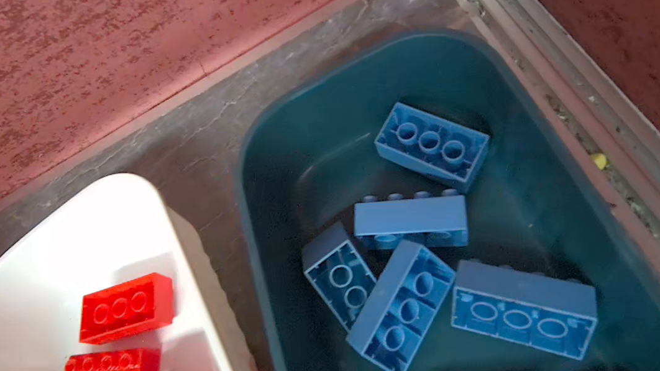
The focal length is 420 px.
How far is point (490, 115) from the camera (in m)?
0.254
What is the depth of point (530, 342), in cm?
21.7
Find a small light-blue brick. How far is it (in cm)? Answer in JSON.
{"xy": [337, 271], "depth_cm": 25.3}
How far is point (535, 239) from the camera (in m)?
0.243
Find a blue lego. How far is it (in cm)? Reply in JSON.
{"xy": [532, 310], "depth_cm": 21.1}
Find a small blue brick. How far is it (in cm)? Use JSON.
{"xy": [424, 141], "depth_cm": 27.2}
